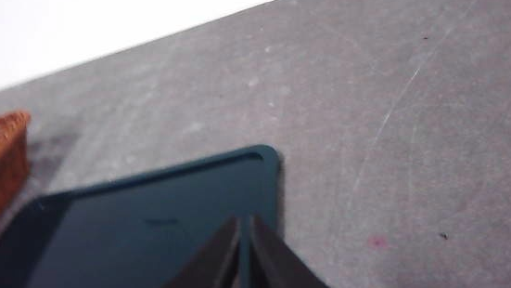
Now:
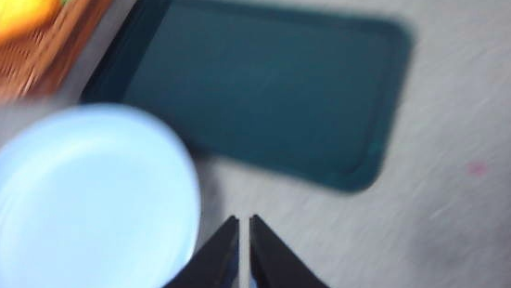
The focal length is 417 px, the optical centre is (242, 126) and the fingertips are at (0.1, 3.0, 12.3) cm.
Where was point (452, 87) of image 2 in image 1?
[324, 183]
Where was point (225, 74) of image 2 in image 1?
[102, 246]
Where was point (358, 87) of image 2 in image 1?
[237, 210]
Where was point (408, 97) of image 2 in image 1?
[287, 205]
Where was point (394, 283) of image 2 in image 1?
out of view
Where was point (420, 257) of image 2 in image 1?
out of view
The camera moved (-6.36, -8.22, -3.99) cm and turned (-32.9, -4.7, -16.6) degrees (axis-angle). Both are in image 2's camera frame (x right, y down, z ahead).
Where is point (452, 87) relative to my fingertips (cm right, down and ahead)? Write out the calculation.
In image 1: (324, 183)
Lens distortion: small
Corrected for the turn = (324, 183) rotated by (32.9, 4.7, 16.6) degrees = (384, -37)
Disparity in y = -37 - 87 = -124 px
Pixels from centre = -37 - 126 = -163 px
Depth = (focal length * move down - pixels from centre * move ahead) / disparity = (417 * (-8.22) - (-163) * (-3.99)) / (-124) = (-3427.74 - 650.37) / (-124) = -4078.11 / (-124) = 32.9 cm
Right of the camera: about 16.4 cm
Down from the camera: about -3.1 cm
Offset = (right, down, depth) - fingertips = (16.4, -3.1, 32.9) - (0.1, 3.0, 12.3) = (16.3, -6.1, 20.6) cm
Between the fingers? no
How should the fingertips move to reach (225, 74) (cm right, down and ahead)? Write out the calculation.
In image 1: (102, 246)
Lens distortion: small
Corrected for the turn = (102, 246) rotated by (32.9, 4.7, 16.6) degrees = (143, -38)
Disparity in y = -38 - 74 = -112 px
Pixels from centre = -38 - 126 = -164 px
Depth = (focal length * move down - pixels from centre * move ahead) / disparity = (417 * (-8.22) - (-164) * (-3.99)) / (-112) = (-3427.74 - 654.36) / (-112) = -4082.1 / (-112) = 36.4 cm
Right of the camera = (x - centre x) * depth / focal length = (225 - 242) * 36.4 / 417 = -1.5 cm
Down from the camera = (y - centre y) * depth / focal length = (74 - 126) * 36.4 / 417 = -4.5 cm
Offset = (right, down, depth) - fingertips = (-1.5, -4.5, 36.4) - (0.1, 3.0, 12.3) = (-1.6, -7.5, 24.1) cm
Between the fingers? no
